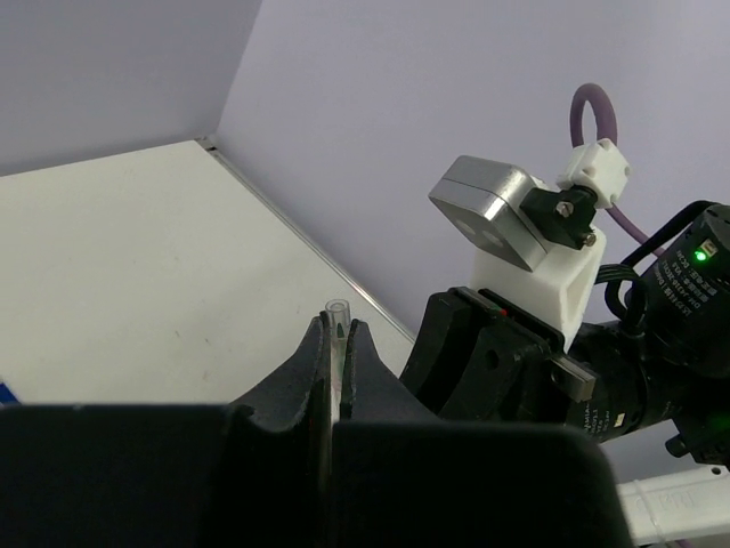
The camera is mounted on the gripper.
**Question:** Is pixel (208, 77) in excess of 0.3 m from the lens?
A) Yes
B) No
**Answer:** A

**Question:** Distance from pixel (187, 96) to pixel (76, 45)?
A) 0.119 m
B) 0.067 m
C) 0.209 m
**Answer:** C

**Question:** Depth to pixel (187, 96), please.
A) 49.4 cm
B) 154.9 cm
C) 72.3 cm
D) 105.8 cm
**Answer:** C

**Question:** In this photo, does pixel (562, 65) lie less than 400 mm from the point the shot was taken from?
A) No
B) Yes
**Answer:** A

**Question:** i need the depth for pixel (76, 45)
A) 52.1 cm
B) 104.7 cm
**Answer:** A

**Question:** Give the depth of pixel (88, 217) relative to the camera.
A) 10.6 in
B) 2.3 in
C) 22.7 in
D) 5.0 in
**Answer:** C

